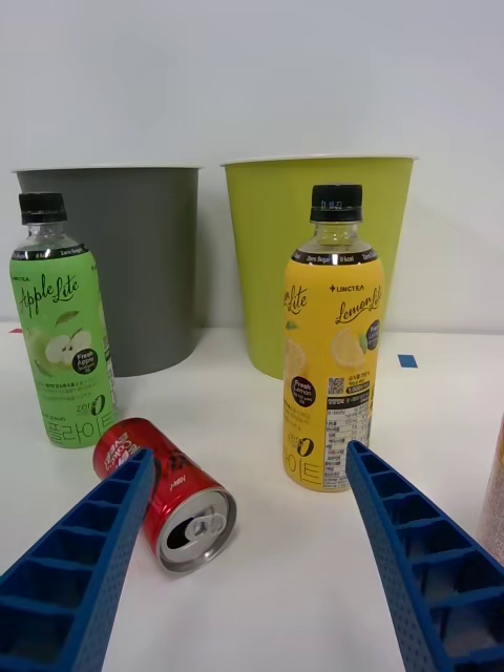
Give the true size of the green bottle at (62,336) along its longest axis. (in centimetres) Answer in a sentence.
End to end, the green bottle at (62,336) spans about 20.4 centimeters.
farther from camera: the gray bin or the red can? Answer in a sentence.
Of the two, the gray bin and the red can, the farther is the gray bin.
